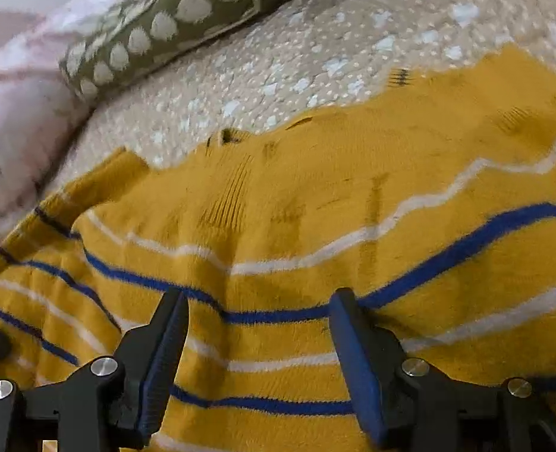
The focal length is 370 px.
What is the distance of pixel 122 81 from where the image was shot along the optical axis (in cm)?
45.6

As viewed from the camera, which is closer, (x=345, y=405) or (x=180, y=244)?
(x=345, y=405)

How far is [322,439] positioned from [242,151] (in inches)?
5.42

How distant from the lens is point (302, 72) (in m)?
0.246

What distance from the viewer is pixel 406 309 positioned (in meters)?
0.096

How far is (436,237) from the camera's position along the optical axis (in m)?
0.095

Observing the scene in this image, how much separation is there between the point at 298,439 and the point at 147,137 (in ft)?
1.072

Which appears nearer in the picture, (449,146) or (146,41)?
(449,146)

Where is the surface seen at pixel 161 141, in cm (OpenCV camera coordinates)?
(-11.0, -7.9, 32.7)

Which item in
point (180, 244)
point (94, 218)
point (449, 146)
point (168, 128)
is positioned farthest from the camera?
point (168, 128)

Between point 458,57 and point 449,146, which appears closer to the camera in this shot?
point 449,146

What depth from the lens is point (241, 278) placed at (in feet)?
0.462

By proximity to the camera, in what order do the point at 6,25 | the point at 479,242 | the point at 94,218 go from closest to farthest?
the point at 479,242 < the point at 94,218 < the point at 6,25

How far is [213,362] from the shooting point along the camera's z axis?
0.420ft

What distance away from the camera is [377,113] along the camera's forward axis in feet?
0.483

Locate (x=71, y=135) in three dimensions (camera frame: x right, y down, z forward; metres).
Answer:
(-0.376, -0.160, 0.576)

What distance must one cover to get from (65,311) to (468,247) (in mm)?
197

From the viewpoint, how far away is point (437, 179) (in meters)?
0.105

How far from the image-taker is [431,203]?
4.01 inches

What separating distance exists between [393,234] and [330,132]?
0.210 feet

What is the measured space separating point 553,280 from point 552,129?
5.1 cm

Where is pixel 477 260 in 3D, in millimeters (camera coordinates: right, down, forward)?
(52, 10, 85)

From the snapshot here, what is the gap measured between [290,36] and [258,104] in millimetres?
77
